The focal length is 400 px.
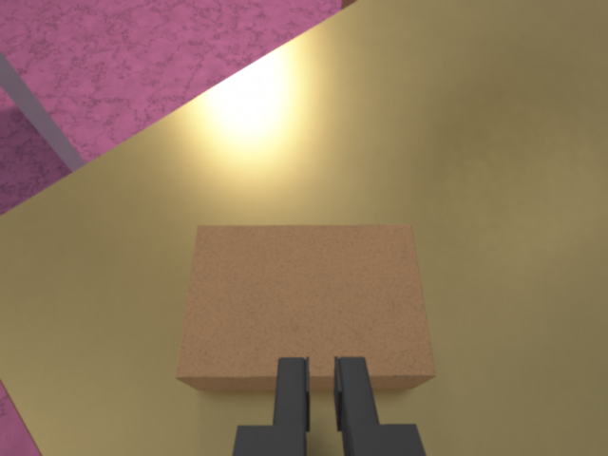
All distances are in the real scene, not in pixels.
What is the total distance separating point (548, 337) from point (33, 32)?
2.53 metres

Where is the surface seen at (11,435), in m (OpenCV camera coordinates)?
(-0.830, 0.590, 1.123)

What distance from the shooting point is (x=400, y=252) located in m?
0.32

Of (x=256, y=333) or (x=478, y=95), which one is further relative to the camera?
(x=478, y=95)

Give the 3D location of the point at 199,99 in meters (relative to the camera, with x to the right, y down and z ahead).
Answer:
(-0.131, -0.161, 0.493)

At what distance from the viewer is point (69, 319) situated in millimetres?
358

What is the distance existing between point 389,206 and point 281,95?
202 mm

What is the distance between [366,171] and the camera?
439 millimetres

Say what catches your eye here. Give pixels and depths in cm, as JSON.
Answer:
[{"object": "box", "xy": [304, 305], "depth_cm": 29.6}]

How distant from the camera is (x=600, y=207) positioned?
16.40 inches

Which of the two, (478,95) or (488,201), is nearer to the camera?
(488,201)

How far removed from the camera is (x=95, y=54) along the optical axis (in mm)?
1919

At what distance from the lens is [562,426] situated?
0.32 meters

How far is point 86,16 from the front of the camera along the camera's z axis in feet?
6.78

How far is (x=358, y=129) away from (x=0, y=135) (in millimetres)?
1823

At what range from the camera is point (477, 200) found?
0.42 m

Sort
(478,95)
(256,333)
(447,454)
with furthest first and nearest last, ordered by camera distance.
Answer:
(478,95) > (447,454) > (256,333)

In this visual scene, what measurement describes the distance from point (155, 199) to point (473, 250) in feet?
1.09
